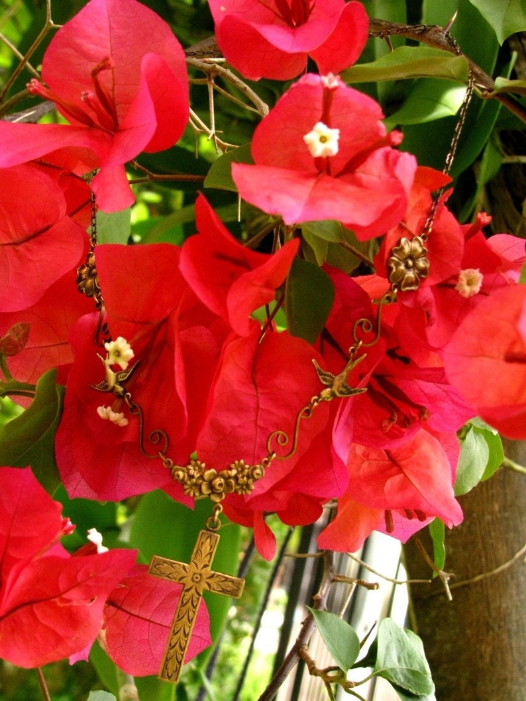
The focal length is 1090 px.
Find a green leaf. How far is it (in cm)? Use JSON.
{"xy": [409, 66], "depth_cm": 29.7}
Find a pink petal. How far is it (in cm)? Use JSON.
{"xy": [146, 622], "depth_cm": 32.0}
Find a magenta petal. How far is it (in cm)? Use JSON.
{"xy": [320, 197], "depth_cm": 25.2}
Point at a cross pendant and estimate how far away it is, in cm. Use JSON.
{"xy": [191, 596], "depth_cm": 31.3}
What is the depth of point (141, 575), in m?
0.323
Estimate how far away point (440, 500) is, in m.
0.300
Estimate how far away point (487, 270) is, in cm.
28.7
